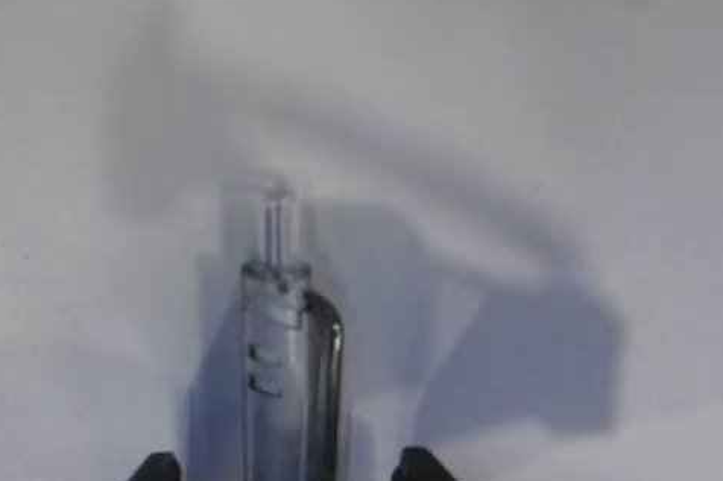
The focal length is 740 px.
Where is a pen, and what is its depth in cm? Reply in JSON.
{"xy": [292, 325], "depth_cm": 11.3}
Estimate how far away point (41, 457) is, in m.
0.130
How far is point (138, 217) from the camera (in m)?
0.118
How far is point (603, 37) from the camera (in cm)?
10.6
